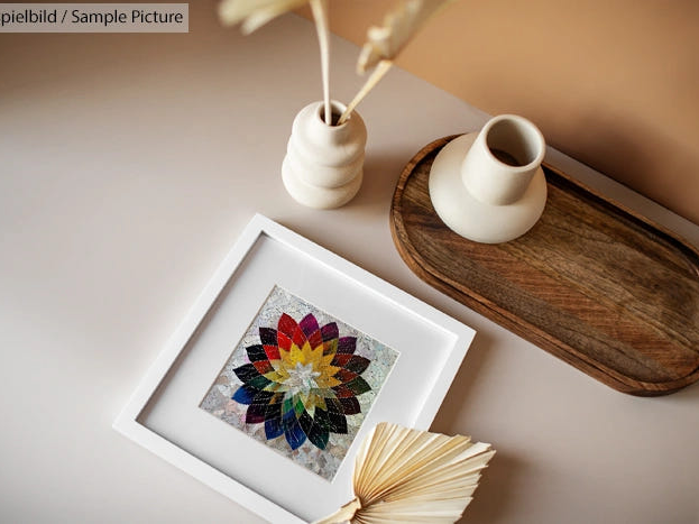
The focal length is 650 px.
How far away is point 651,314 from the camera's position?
81 cm

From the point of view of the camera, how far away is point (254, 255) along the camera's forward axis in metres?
0.81

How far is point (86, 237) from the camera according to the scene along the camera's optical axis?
2.68 ft

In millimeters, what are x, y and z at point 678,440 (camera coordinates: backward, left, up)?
(-796, -402, -218)

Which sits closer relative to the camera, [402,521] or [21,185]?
[402,521]

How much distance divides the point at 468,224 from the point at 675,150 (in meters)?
0.28

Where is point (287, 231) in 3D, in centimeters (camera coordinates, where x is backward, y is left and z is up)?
(-81, 8, 4)

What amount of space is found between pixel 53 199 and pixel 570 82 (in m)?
0.66

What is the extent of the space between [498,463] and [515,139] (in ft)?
1.25

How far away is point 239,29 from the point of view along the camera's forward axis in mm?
919

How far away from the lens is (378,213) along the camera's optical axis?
0.85 m

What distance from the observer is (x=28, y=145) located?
0.85 metres

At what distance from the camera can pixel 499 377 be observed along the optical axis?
2.63 feet

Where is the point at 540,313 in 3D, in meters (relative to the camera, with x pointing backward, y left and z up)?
(-0.80, -0.23, -0.06)

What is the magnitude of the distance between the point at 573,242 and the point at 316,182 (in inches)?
13.2

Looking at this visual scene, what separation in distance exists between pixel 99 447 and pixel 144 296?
18 cm

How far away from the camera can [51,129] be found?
86cm

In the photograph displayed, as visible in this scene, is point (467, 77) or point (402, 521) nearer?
point (402, 521)

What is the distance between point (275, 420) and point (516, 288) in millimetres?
332

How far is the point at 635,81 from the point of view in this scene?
76 cm
